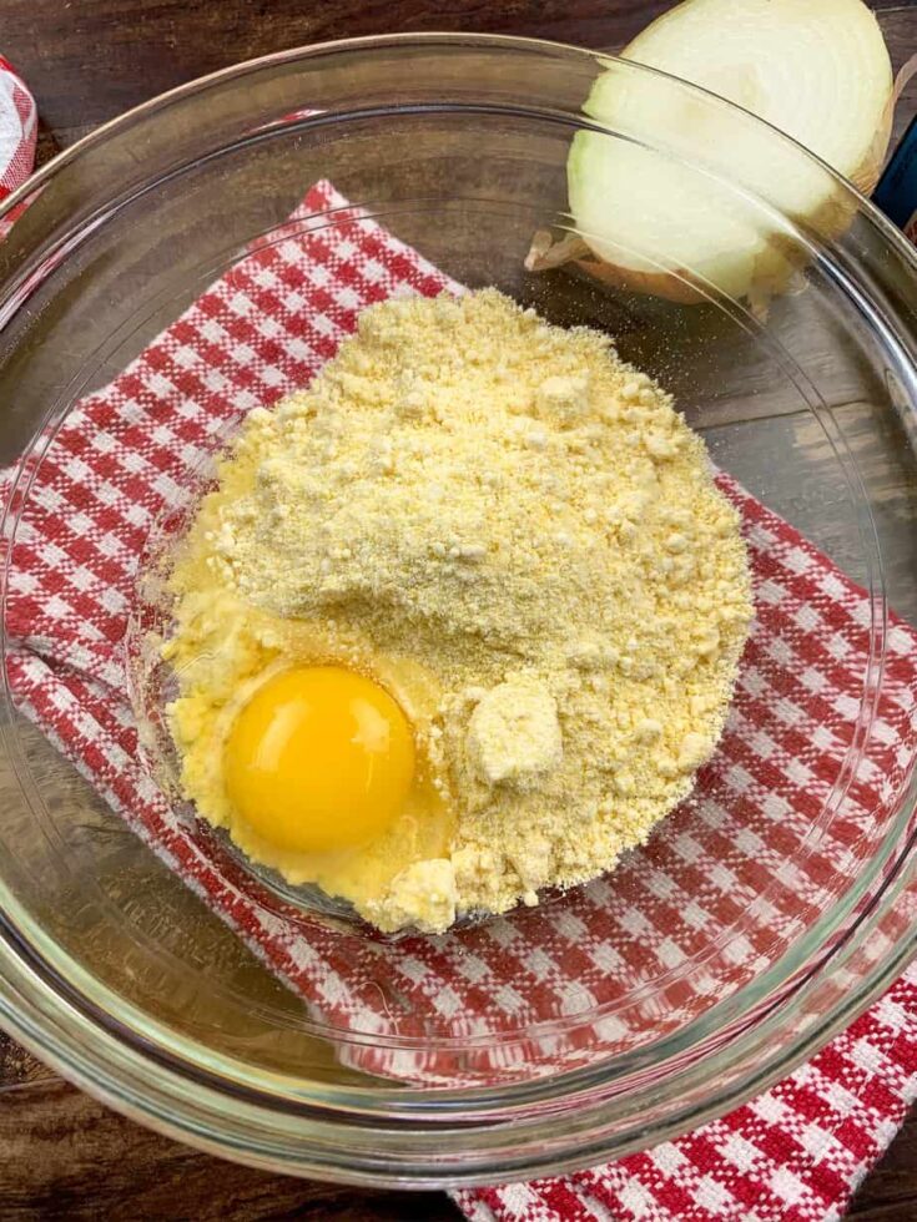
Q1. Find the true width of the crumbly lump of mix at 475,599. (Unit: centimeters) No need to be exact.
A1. 13 centimeters.

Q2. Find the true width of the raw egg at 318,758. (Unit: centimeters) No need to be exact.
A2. 4 centimeters.

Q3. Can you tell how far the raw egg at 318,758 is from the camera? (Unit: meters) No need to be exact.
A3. 0.35 meters.

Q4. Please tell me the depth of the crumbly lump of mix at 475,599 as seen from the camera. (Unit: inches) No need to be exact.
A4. 14 inches.

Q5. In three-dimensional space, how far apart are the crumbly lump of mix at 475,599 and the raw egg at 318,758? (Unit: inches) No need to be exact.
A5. 2 inches.

